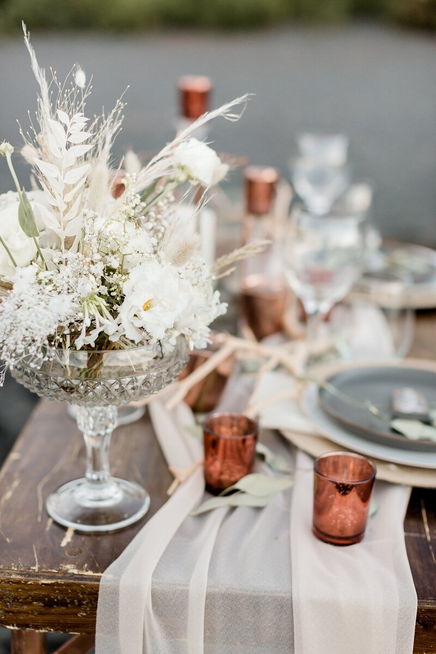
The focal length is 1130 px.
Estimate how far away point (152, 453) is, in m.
1.192
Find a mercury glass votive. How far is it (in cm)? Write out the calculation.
Pixel: (341, 497)
Opposite edges: (337, 544), (346, 452)
Apparent size = √((346 - 337)² + (544 - 452)²) = 92 px
Physical size ≈ 8.3 cm
Distance from the camera = focal length · physical size / apparent size = 1130 · 8.3 / 92 = 101.9 cm
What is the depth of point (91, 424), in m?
1.070
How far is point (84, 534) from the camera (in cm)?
104.6
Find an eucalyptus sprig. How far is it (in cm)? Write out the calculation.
Pixel: (248, 492)
Opposite edges: (191, 513), (292, 478)
Apparent size = √((292 - 191)² + (513 - 478)²) = 107 px
Physical size ≈ 10.4 cm
Distance from the camera = focal length · physical size / apparent size = 1130 · 10.4 / 107 = 109.8 cm
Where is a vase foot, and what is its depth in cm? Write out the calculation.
Pixel: (98, 504)
Opposite edges: (46, 506), (149, 502)
Apparent size = √((149 - 46)² + (506 - 502)²) = 103 px
Physical size ≈ 9.9 cm
Distance from the camera = focal length · physical size / apparent size = 1130 · 9.9 / 103 = 108.6 cm
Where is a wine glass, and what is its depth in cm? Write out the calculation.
Pixel: (323, 261)
Opposite edges: (308, 350), (329, 213)
Apparent size = √((329 - 308)² + (350 - 213)²) = 139 px
Physical size ≈ 16.7 cm
Distance from the camera = focal length · physical size / apparent size = 1130 · 16.7 / 139 = 135.8 cm
